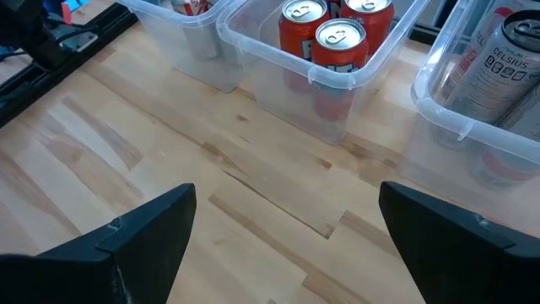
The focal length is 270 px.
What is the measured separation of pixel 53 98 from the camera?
1.640 feet

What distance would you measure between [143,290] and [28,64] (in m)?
0.667

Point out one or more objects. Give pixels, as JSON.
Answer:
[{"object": "bins", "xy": [336, 91]}]

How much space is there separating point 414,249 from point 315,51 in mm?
270

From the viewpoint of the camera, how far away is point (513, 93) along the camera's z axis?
0.824 feet

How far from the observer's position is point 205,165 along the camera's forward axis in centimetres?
38.9

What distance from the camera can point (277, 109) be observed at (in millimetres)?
406

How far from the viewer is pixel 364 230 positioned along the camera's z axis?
0.318m

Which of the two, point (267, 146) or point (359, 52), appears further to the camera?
point (267, 146)

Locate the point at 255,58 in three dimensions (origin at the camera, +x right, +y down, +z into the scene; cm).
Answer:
(-1.6, -10.5, 31.1)

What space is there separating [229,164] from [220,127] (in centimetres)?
6.8

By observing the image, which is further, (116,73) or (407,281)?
(116,73)

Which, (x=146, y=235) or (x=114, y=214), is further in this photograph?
(x=114, y=214)

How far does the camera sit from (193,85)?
18.58 inches

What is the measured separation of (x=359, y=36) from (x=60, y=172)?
46.3cm

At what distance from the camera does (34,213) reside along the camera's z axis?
1.261ft

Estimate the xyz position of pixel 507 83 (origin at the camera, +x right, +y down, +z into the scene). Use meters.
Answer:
(0.217, -0.062, 0.246)

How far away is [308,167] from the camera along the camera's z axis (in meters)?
0.367
